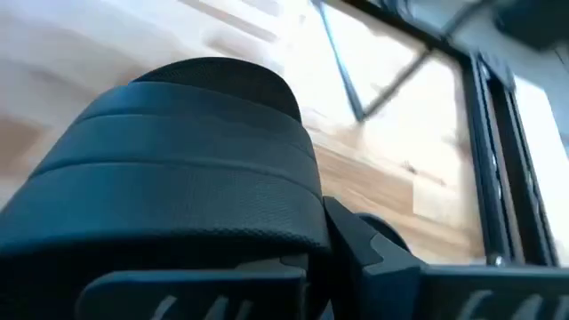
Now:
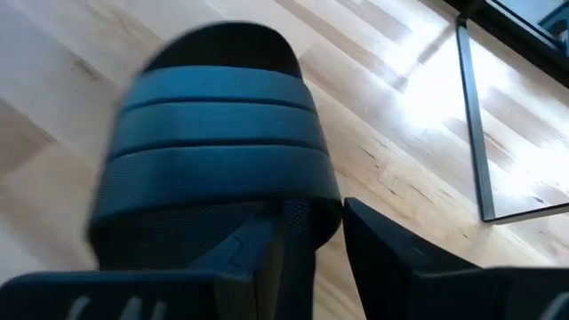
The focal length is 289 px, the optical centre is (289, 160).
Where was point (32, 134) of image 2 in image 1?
[26, 127]
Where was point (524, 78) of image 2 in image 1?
[368, 26]
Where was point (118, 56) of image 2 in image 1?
[70, 60]
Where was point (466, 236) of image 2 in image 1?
[350, 130]
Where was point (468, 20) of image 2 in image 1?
out of view
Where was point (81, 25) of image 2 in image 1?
[26, 41]
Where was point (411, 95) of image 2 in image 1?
[295, 51]
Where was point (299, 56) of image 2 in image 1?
[209, 37]
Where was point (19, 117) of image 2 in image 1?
[9, 117]
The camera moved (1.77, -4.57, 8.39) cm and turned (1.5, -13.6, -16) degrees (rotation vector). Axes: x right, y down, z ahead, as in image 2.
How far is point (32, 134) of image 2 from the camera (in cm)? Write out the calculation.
Same point in image 1: (26, 127)
Lens distortion: small
Without the rotation = (26, 127) rotated by (-1.5, 13.6, 16) degrees = (145, 88)
Parallax in x = 145 - 32 = 113 px
Pixels from centre = 145 - 289 = -144 px
Depth = (focal length · move right - pixels from centre · move ahead) / parallax = (289 · 1.77 - (-144) · 8.39) / 113 = (511.53 - (-1208.16)) / 113 = 1719.69 / 113 = 15.2 cm
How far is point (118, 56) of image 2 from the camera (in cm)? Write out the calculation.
Same point in image 1: (70, 60)
Lens distortion: small
Without the rotation = (70, 60) rotated by (-1.5, 13.6, 16) degrees = (192, 39)
Parallax in x = 192 - 118 = 74 px
Pixels from centre = 192 - 289 = -97 px
Depth = (focal length · move right - pixels from centre · move ahead) / parallax = (289 · 1.77 - (-97) · 8.39) / 74 = (511.53 - (-813.83)) / 74 = 1325.36 / 74 = 17.9 cm
